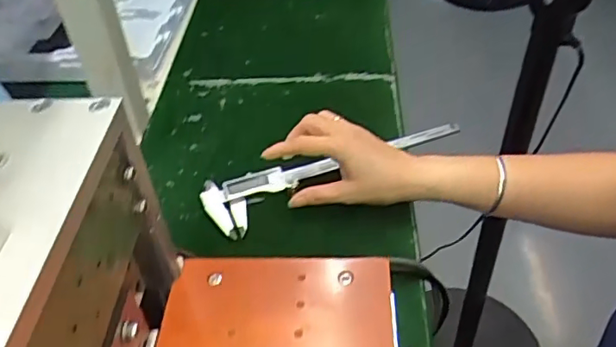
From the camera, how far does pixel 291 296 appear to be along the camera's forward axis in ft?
1.165

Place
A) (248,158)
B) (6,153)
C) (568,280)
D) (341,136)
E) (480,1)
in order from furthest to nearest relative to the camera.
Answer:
(568,280), (480,1), (248,158), (341,136), (6,153)

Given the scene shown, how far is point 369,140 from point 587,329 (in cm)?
76.6

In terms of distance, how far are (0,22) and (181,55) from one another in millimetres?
290

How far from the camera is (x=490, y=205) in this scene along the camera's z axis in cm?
52.1

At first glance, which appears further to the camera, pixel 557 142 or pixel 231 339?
pixel 557 142

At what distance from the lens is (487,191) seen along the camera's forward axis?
0.520 metres

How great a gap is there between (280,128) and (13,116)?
1.339ft

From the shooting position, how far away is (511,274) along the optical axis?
1.019 metres

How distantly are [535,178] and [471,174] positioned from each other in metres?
0.055

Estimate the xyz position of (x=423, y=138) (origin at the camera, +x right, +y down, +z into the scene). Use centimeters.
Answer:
(13.0, -3.9, 64.0)

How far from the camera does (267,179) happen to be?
0.579 metres

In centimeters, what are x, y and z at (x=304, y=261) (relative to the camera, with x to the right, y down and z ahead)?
(-0.2, 5.8, 37.2)

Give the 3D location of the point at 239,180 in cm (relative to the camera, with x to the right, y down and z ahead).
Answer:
(-6.9, 0.7, 57.3)

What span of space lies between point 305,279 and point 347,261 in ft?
0.098

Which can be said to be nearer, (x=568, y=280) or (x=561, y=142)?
(x=561, y=142)

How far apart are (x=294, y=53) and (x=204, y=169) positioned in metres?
0.364

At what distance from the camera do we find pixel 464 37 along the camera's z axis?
29.86 inches

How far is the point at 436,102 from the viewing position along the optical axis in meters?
0.807

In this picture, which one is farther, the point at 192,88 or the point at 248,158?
the point at 192,88

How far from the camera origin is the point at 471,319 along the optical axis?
45.33 inches

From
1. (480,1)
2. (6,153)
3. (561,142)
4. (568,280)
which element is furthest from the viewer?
(568,280)

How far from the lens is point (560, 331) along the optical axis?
1056mm
